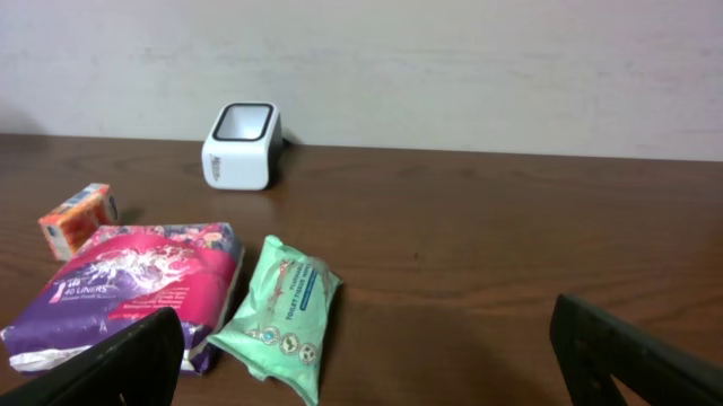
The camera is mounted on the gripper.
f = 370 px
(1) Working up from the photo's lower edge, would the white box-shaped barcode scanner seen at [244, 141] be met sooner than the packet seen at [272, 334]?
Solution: No
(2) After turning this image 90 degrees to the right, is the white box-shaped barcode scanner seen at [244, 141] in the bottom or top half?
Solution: Top
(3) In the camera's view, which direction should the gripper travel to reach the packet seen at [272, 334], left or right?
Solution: Left
